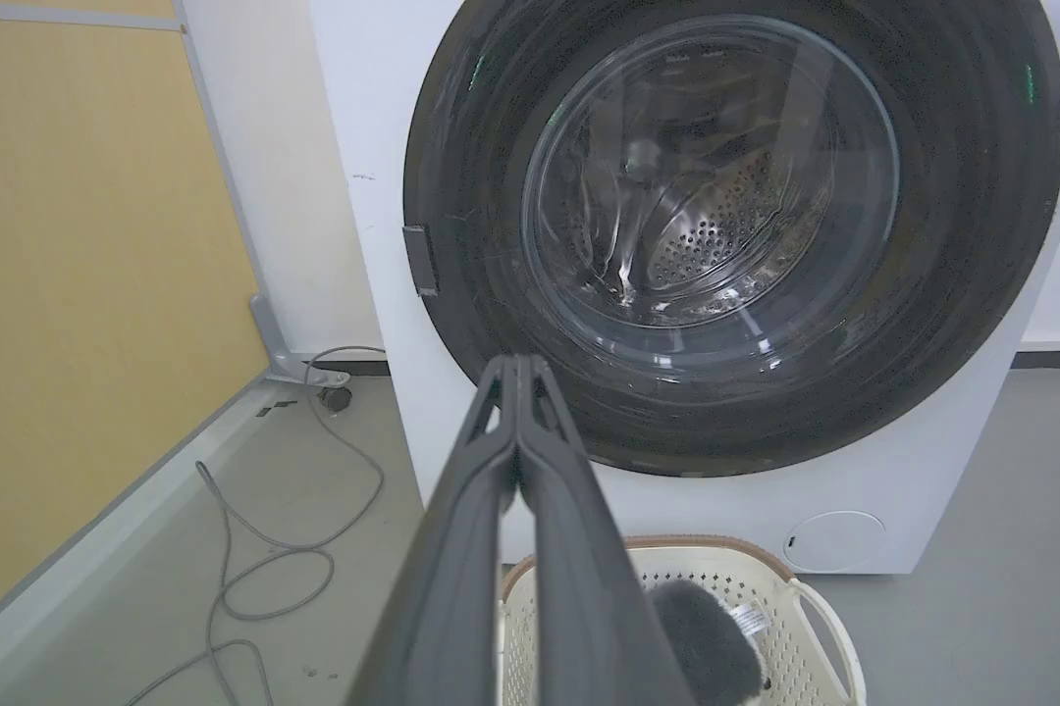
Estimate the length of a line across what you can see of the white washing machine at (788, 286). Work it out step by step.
Actual size ~ 59.6 cm
Edge pixels: (372, 286), (1038, 286)
Apparent size = 1038 - 372 = 666 px
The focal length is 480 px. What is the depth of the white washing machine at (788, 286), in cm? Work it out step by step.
Distance from the camera = focal length * actual size / apparent size = 480 * 59.6 / 666 = 43.0 cm
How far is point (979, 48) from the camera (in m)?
0.292
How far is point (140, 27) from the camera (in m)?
0.752
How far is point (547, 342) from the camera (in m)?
0.464
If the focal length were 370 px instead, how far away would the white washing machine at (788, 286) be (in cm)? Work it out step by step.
Distance from the camera = focal length * actual size / apparent size = 370 * 59.6 / 666 = 33.1 cm
